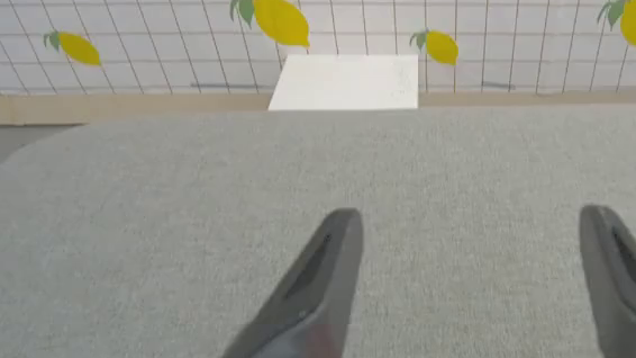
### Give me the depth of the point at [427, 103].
Maybe 99.3 centimeters.

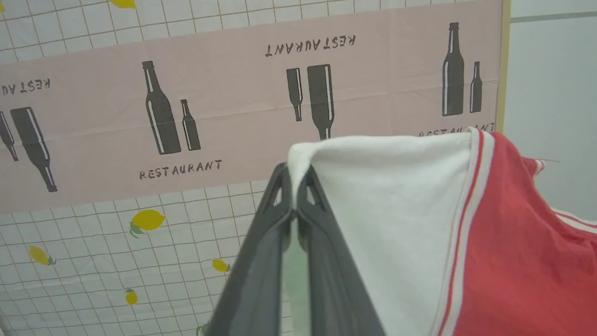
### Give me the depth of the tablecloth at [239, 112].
Maybe 46.2 centimeters.

